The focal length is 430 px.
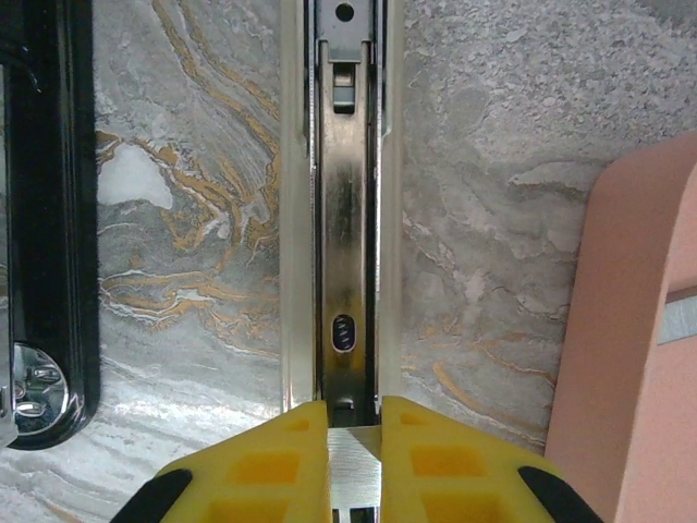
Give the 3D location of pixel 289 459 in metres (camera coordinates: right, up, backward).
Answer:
(-0.010, -0.032, -0.069)

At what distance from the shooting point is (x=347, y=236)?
0.09 m

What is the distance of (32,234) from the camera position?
112mm

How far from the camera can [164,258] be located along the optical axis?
0.410 ft

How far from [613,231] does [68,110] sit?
0.476 feet

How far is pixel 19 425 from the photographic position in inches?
4.80

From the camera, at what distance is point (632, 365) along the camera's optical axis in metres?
0.09

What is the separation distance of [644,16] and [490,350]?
0.10 metres

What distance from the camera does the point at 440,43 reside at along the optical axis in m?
0.12

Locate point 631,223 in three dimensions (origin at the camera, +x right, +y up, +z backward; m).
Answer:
(0.067, 0.009, -0.100)

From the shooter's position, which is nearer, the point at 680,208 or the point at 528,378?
the point at 680,208

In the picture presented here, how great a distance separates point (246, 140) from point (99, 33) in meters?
0.05

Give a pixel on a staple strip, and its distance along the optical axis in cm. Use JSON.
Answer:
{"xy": [354, 467], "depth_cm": 9.1}

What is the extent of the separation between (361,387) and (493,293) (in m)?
0.06

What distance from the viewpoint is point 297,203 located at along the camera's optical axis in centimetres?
11.9

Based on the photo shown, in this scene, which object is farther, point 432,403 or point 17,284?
point 432,403

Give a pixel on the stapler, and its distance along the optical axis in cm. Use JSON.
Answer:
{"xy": [349, 219], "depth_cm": 9.3}

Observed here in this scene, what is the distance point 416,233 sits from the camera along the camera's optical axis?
126 mm
